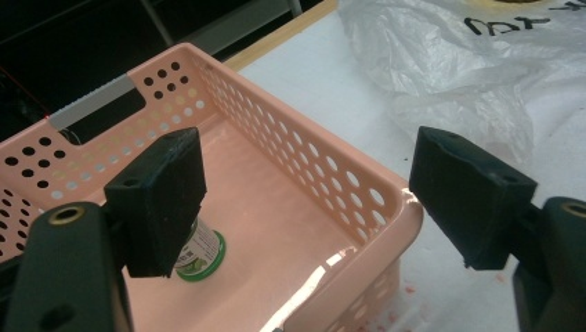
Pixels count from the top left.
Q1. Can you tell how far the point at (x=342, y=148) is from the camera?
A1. approx. 0.133 m

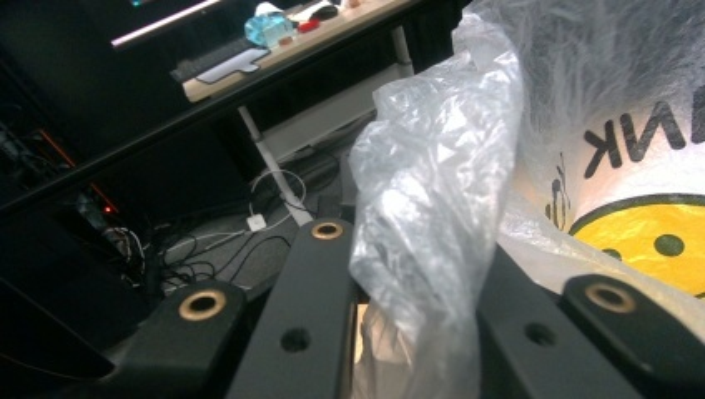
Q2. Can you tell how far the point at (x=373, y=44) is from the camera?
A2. approx. 1.580 m

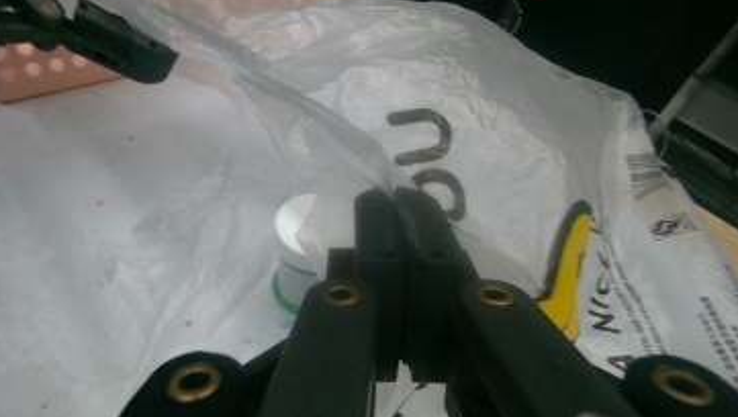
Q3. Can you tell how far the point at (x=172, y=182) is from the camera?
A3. approx. 0.284 m

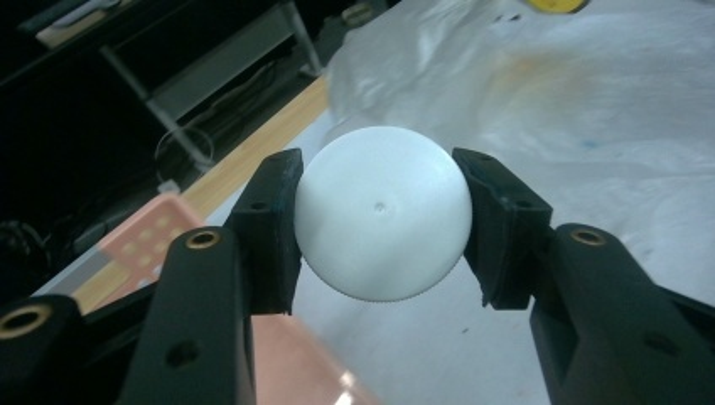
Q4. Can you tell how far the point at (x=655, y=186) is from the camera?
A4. approx. 0.249 m

